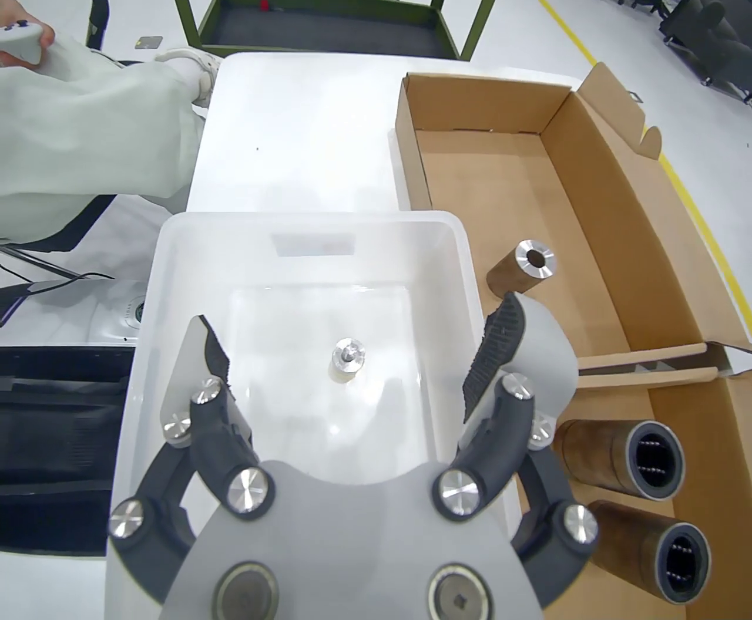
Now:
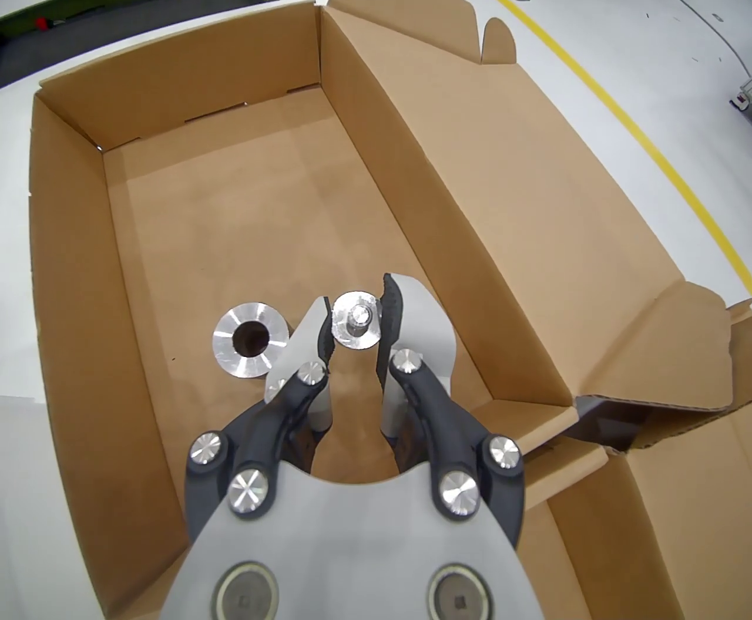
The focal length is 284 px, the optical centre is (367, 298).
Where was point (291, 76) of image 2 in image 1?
[528, 124]
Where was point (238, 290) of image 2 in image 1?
[485, 241]
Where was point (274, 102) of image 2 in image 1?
[509, 136]
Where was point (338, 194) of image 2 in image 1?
[548, 205]
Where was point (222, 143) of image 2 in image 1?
[477, 151]
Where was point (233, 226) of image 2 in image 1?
[483, 203]
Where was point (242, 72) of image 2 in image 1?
[506, 113]
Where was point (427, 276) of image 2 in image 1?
[600, 271]
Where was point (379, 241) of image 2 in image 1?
[572, 241]
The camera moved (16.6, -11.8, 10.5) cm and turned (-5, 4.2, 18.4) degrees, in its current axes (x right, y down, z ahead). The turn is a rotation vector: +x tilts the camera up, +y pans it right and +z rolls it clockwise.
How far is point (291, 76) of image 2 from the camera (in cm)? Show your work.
Match in image 1: (528, 124)
Lens distortion: too large to triangulate
Estimated depth ~ 24.1 cm
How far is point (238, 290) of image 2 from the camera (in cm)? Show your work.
Match in image 1: (485, 241)
Lens distortion: small
With the camera's turn undone = (485, 241) rotated by (5, -4.2, -18.4) degrees = (437, 185)
Shift in x = 437 - 238 = 199 px
Pixels from centre = 437 - 367 = 70 px
Depth = (focal length * move right - pixels from centre * move ahead) / shift = (284 * 16.6 - 70 * 10.5) / 199 = (4714.4 - 735) / 199 = 3979.4 / 199 = 20.0 cm
